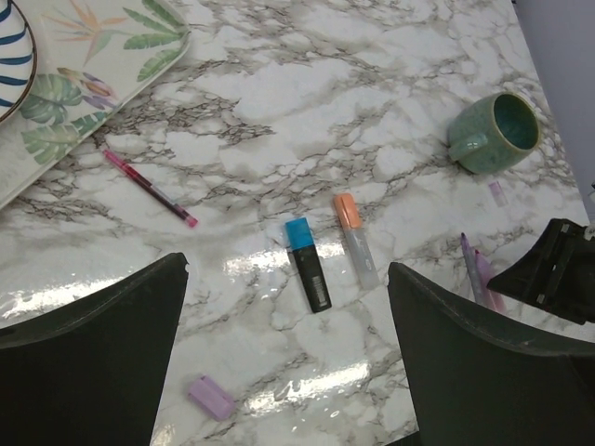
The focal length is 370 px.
**Would the blue-striped plate located at 17,44 mostly fit inside a crop of the image's right half?**
no

**As the wrist camera sees it, which direction, left or right, takes the gripper away from contact with the orange pen cap located at 346,206?**
left

